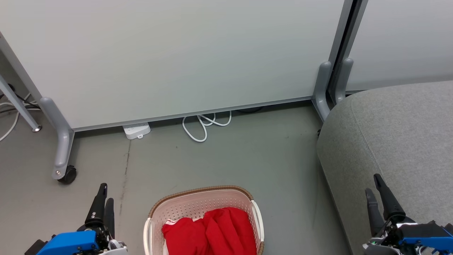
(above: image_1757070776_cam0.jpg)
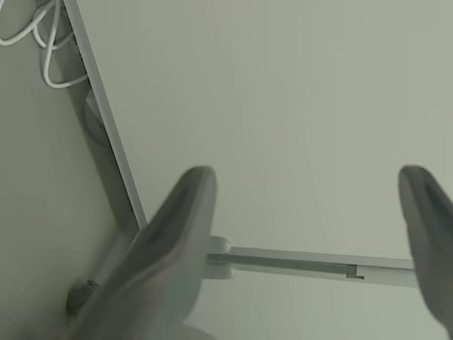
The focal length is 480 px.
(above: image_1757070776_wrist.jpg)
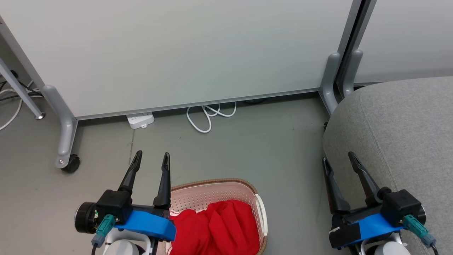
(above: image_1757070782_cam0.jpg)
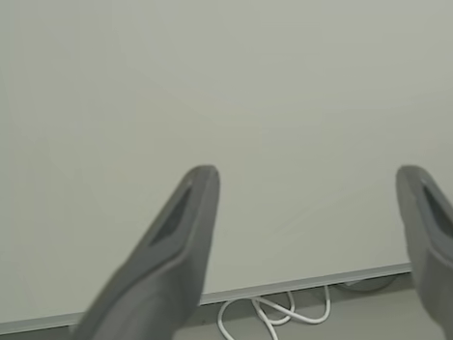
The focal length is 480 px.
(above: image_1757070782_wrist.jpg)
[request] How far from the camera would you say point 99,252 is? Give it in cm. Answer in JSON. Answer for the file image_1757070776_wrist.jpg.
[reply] {"value_cm": 97.9}
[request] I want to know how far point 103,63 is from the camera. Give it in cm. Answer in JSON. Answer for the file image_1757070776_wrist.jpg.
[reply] {"value_cm": 77.3}
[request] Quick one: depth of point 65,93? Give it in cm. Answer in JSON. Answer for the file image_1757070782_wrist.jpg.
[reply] {"value_cm": 62.6}
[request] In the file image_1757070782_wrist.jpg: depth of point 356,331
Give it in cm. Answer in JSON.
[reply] {"value_cm": 78.3}
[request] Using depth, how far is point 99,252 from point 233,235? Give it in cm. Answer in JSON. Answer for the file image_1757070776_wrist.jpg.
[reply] {"value_cm": 25.9}
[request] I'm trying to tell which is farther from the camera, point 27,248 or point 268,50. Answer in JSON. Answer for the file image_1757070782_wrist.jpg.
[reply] {"value": "point 27,248"}
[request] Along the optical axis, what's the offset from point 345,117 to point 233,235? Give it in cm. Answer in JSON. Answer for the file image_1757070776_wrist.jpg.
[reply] {"value_cm": 22.8}
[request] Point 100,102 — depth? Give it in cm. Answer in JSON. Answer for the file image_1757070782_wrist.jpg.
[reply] {"value_cm": 63.4}
